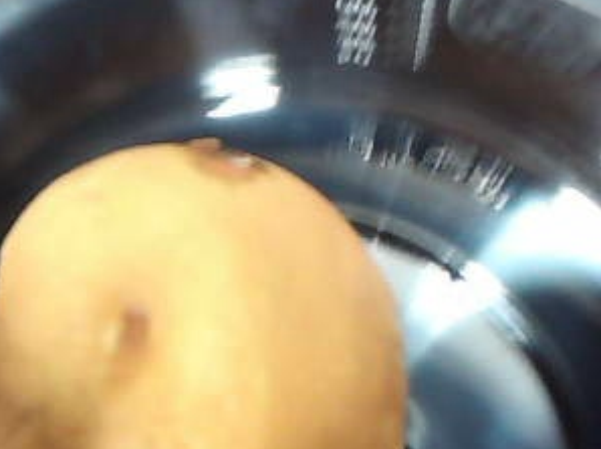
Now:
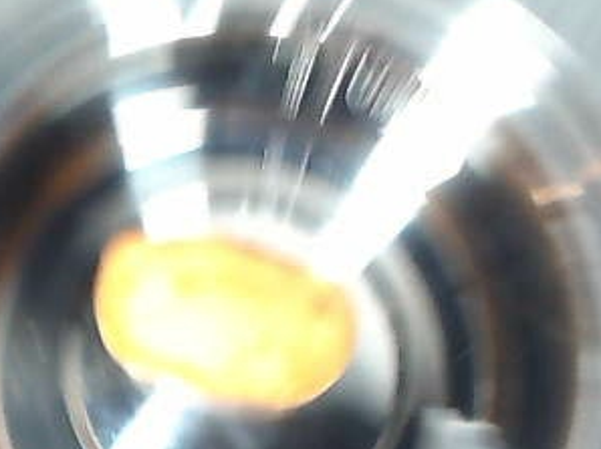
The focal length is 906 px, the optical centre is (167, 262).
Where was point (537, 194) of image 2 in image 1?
out of view
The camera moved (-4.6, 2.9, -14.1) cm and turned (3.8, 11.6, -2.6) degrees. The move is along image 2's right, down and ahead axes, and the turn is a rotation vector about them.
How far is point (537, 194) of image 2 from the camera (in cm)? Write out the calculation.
In image 1: out of view, so can't triangulate
Depth ≈ 33.2 cm
